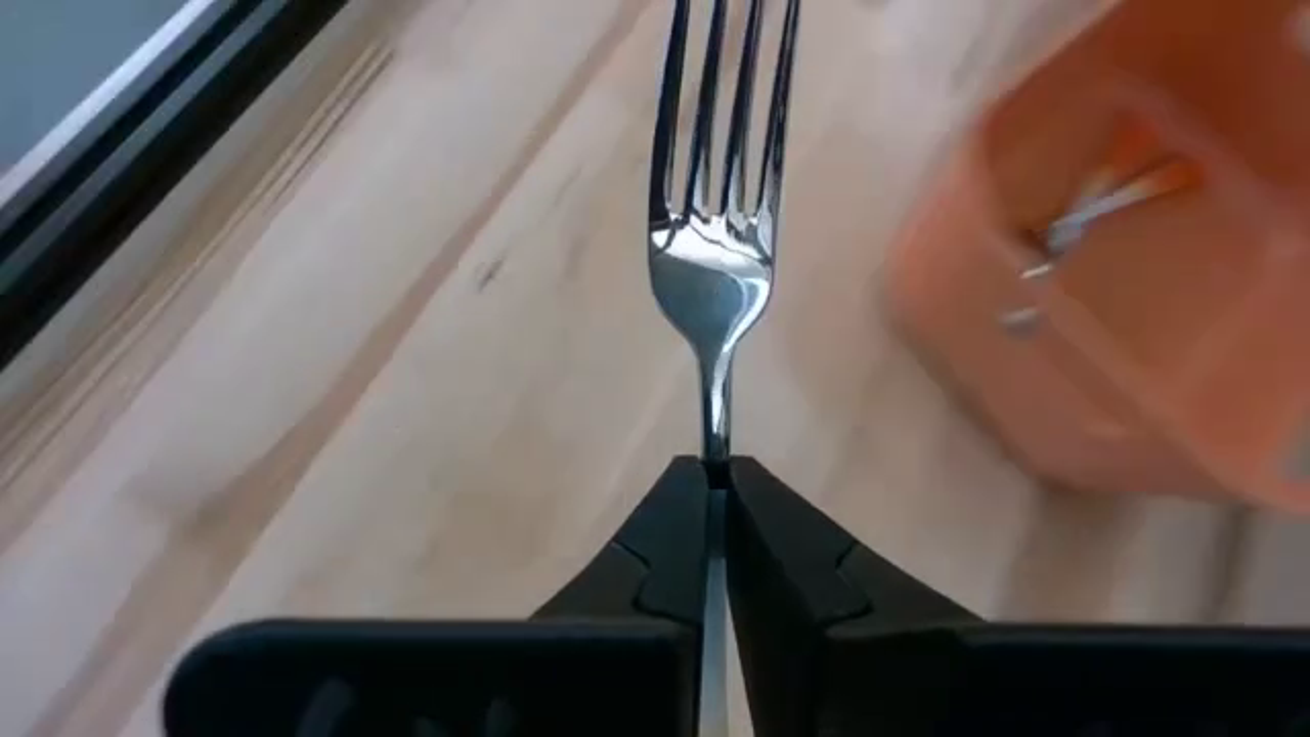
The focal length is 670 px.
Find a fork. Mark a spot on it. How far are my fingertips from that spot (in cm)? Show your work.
Where the fingertips would meet: pixel (720, 490), depth ≈ 11.0 cm
Fork: pixel (711, 242), depth ≈ 10.5 cm
Forward = object depth − fingertip depth = 10.5 − 11.0 = -0.5 cm
Right of the fingertips ≈ -0.2 cm
Down from the fingertips ≈ -4.0 cm
Total distance = √(forward² + right² + down²) = √((-0.5)² + (-0.2)² + (-4.0)²) = 4.0 cm
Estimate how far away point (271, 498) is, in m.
0.202
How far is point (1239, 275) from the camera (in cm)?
27.8
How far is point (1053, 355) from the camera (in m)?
0.192
